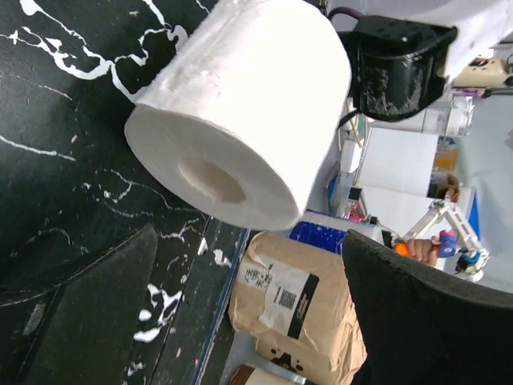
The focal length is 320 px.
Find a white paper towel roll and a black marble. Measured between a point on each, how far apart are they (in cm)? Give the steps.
White paper towel roll: pixel (232, 127), depth ≈ 12.8 cm
Black marble: pixel (78, 58), depth ≈ 15.0 cm
Offset across the image ≈ 8.5 cm
Depth offset = 15.0 - 12.8 = 2.2 cm
Total distance = √(offset across the image² + depth offset²) = √(8.5² + 2.2²) = 8.8 cm
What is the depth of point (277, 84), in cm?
14.4
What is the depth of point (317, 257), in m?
0.311
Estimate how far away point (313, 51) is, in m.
0.161
